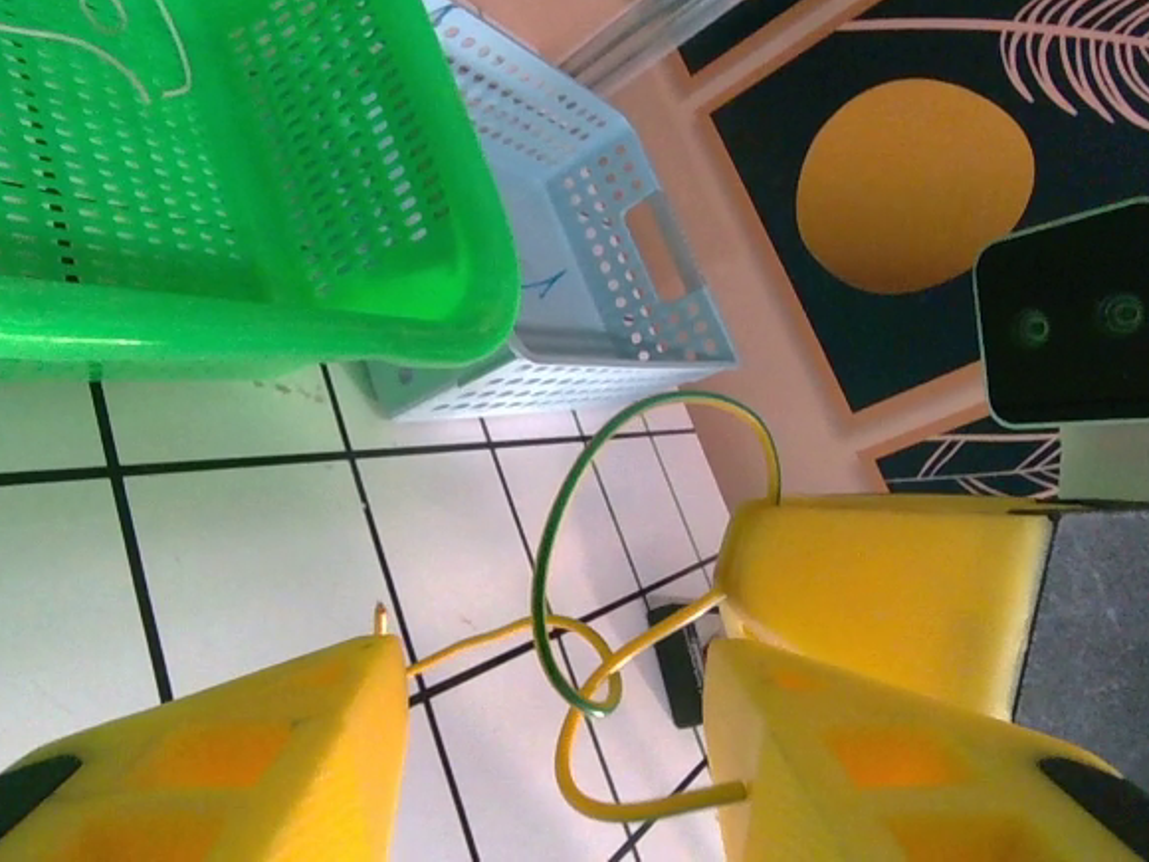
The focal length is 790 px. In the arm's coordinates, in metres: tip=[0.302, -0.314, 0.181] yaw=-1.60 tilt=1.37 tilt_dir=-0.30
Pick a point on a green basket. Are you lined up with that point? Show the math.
Green basket: pixel (296, 213)
Going straight down, the gripper lands: left of the picture
Gap right in the picture ~ 0.009 m
Gap up in the picture ~ 0.244 m
Picture right, in the arm's axes = (cos(yaw), sin(yaw)) = (cos(-1.60), sin(-1.60)) = (-0.029, -1.000)
Picture up, in the arm's axes = (-sin(yaw), cos(yaw)) = (1.000, -0.029)
Move = gap right * picture right + gap up * picture up = 0.009 * (-0.029, -1.000) + 0.244 * (1.000, -0.029) = (0.244, -0.016) m
Goal = tip + move = (0.302, -0.314) + (0.244, -0.016) = (0.546, -0.330) m
Length of the move = sqrt(0.244**2 + (-0.016)**2) = 0.245 m
Lined up (within 0.02 m)? 0.245 >= 0.02, so no
